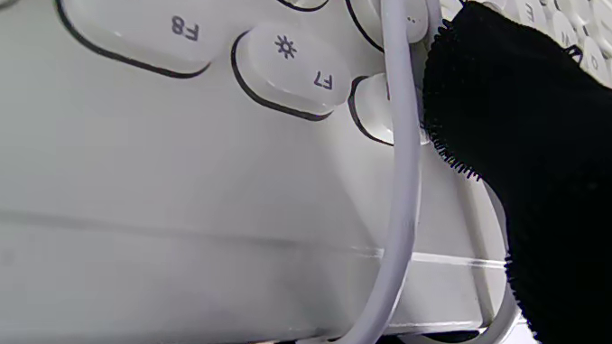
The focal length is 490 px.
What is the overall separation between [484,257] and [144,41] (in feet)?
0.28

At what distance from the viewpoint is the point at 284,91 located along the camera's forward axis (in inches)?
3.50

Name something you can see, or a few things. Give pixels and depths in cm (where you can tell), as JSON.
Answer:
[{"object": "white cable", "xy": [400, 129]}, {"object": "keyboard", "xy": [68, 174], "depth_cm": 6.9}]

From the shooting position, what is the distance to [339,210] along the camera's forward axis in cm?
9.2

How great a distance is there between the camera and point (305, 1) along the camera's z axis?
3.84 inches

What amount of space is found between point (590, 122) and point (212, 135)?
0.185 feet

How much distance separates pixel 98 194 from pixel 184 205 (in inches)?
0.47

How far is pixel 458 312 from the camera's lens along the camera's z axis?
0.340ft

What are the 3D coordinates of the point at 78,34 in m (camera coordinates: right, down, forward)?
(-0.032, -0.019, 0.074)

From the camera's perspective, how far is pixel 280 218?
0.09 m

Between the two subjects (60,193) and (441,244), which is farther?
(441,244)

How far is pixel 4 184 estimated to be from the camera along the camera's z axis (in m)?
0.07

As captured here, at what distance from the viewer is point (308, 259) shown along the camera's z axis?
0.09 m

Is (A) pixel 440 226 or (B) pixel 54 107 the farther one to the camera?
(A) pixel 440 226

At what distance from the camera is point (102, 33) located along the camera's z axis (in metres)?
0.07

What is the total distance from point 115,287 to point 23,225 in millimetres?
14

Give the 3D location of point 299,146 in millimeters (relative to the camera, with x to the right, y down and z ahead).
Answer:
(-1, -5, 91)
